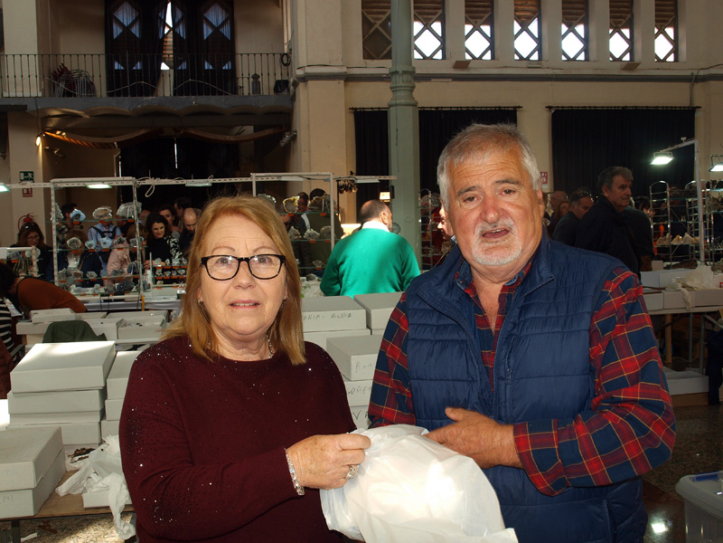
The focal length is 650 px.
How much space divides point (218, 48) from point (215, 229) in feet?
50.0

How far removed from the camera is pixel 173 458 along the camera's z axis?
1.34m

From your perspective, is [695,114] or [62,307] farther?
[695,114]

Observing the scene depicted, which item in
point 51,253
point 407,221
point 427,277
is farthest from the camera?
point 51,253

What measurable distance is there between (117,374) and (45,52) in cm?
1353

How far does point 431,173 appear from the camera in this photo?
12.8 metres

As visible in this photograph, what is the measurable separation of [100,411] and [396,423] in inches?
54.4

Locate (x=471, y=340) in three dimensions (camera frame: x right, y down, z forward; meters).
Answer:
(0.26, 0.16, 1.53)

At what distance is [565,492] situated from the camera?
1.44 meters

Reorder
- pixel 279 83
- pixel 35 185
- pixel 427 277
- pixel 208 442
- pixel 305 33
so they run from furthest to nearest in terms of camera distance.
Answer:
pixel 279 83 > pixel 305 33 > pixel 35 185 > pixel 427 277 > pixel 208 442

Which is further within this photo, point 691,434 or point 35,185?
point 35,185

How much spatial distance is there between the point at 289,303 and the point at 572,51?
1313cm

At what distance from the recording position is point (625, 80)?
520 inches

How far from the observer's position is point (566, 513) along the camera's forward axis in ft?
4.68

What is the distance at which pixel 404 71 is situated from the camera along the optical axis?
4.99 m

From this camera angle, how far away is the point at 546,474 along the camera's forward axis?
4.46 ft

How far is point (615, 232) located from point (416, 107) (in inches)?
74.9

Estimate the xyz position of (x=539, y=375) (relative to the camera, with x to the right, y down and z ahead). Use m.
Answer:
(0.39, 0.23, 1.44)

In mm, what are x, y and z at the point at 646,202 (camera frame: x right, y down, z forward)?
(4370, -1060, 9953)

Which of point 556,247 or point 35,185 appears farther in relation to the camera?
point 35,185

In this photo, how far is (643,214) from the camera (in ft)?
21.4

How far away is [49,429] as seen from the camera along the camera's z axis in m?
2.23

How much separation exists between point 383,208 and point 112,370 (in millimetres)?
2694
